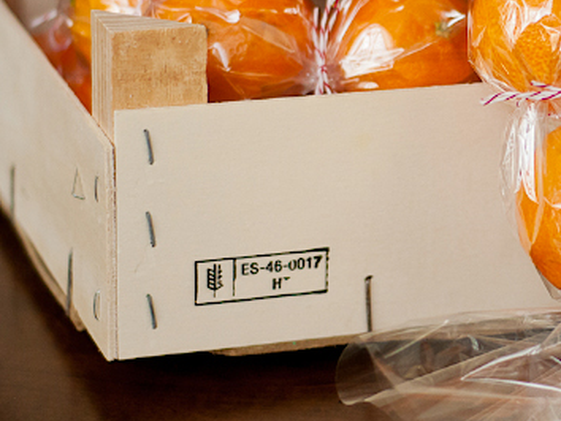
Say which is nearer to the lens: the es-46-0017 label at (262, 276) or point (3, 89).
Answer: The es-46-0017 label at (262, 276).
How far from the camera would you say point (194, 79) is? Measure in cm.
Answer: 63.7 cm.
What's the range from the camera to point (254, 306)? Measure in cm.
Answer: 66.1 cm.
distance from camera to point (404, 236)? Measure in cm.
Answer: 67.0 cm.
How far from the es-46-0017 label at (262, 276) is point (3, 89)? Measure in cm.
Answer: 16.8 cm.
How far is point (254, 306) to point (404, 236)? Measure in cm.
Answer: 5.8 cm.
